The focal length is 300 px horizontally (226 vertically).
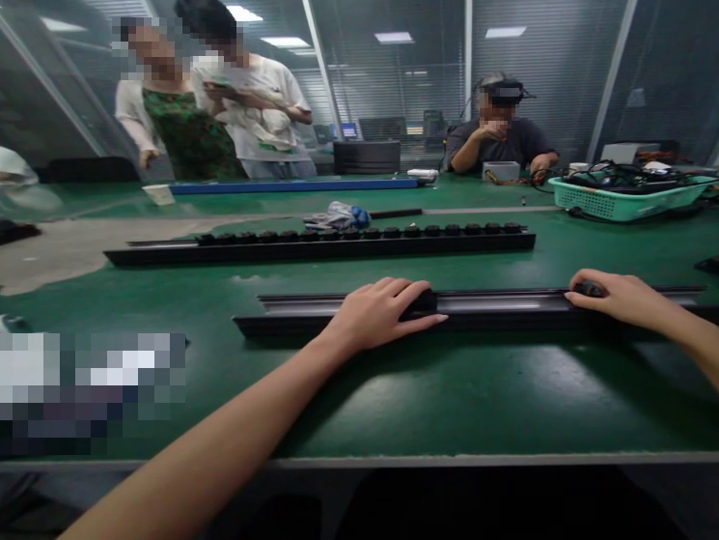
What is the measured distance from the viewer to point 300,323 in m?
0.490

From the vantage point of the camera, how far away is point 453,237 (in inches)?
24.07

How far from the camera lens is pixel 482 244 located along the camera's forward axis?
60.5 cm

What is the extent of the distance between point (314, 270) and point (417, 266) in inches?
7.87

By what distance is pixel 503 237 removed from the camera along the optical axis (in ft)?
1.933

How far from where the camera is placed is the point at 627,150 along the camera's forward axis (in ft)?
3.156

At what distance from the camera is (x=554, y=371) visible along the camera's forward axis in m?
0.284

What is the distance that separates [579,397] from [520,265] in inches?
13.52

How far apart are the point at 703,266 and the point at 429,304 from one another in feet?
1.671

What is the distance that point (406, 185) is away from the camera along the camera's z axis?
49.31 inches

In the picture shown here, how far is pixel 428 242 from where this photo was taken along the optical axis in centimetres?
63.1

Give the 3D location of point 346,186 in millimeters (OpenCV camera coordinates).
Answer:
(-43, -476, 1347)

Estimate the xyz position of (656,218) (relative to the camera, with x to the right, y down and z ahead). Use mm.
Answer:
(782, -183, 624)

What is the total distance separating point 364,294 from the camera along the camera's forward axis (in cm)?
36.7

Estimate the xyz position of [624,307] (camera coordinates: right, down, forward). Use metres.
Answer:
(0.270, 0.053, 0.253)
